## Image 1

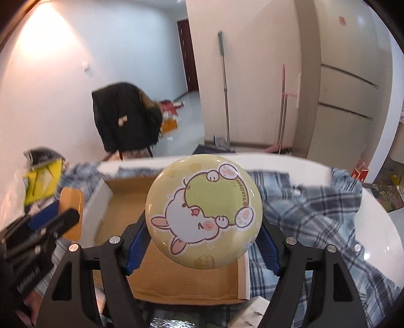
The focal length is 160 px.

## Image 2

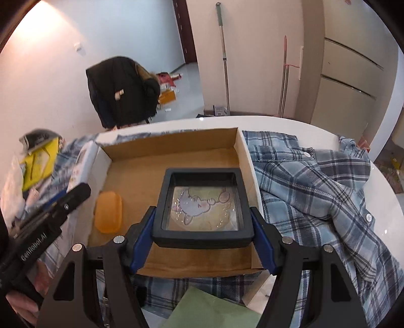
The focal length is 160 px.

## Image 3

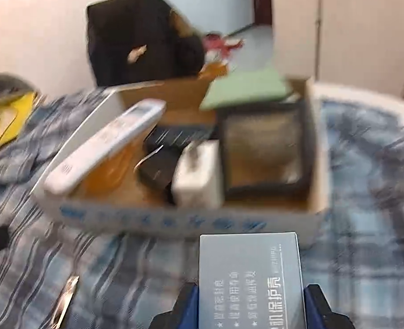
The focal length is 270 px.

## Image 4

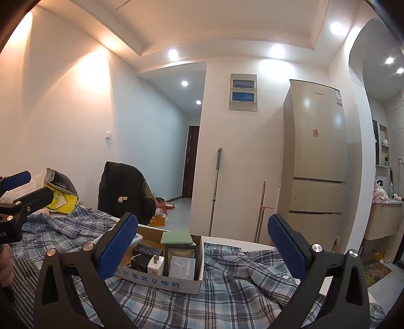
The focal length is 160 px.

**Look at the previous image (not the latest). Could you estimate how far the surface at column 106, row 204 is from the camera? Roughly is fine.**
around 0.18 metres

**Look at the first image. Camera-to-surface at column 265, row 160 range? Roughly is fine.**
around 0.31 metres

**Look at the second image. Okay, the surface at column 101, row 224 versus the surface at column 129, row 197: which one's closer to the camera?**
the surface at column 101, row 224

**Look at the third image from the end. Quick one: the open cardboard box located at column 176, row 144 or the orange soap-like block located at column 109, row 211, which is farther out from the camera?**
the open cardboard box

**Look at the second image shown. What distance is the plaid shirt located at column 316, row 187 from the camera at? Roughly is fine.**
around 0.15 metres

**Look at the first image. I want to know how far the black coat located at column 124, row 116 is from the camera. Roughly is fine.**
around 1.16 metres

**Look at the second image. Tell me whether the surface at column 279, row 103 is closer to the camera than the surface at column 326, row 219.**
no

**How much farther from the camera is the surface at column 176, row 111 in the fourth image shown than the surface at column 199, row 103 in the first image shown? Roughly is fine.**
0.72 metres

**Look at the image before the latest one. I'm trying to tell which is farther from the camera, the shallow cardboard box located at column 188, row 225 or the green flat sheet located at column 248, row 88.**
the green flat sheet

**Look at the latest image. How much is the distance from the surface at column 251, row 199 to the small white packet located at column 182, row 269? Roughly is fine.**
around 1.40 metres

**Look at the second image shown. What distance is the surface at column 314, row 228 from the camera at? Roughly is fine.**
around 0.14 metres

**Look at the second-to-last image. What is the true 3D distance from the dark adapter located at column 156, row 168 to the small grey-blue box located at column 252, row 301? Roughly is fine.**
around 0.13 metres

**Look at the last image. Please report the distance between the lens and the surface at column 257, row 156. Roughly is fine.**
around 1.53 metres

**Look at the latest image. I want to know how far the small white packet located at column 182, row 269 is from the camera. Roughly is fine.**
around 0.24 metres

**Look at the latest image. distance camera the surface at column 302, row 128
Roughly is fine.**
around 0.97 metres

